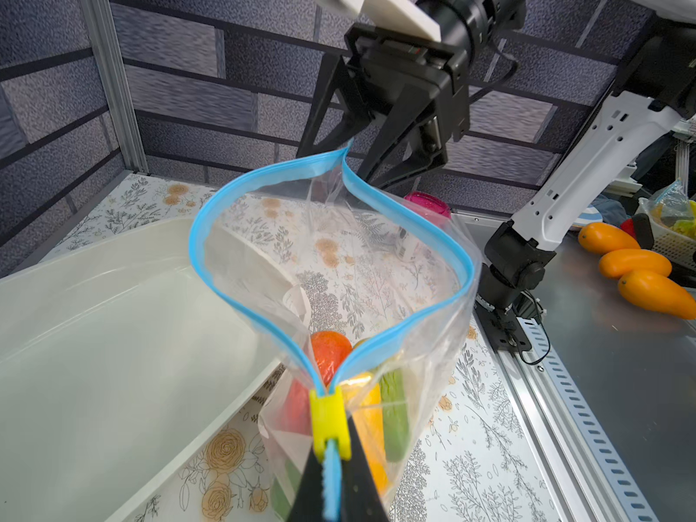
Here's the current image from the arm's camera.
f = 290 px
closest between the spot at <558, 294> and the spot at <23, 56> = the spot at <23, 56>
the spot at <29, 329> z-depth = 31.7 cm
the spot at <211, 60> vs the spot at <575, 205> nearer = the spot at <575, 205>
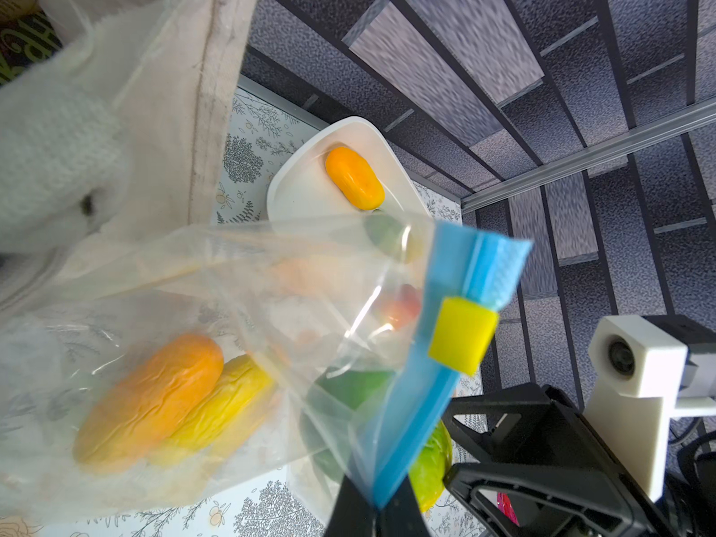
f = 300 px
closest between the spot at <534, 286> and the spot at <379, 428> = the spot at <379, 428>
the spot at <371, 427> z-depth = 7.9 cm
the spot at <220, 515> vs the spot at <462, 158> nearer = the spot at <220, 515>
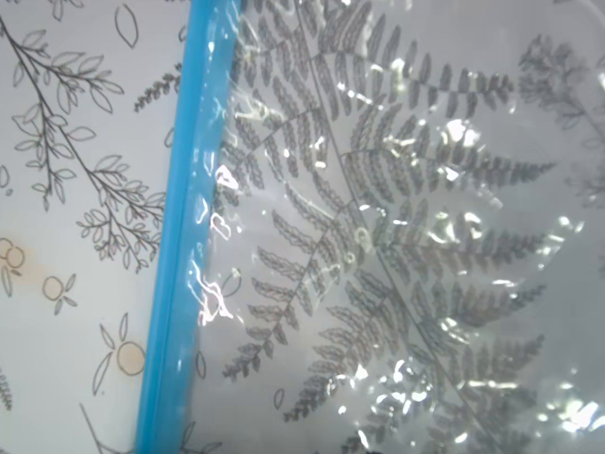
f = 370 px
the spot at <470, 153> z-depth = 11.3 cm
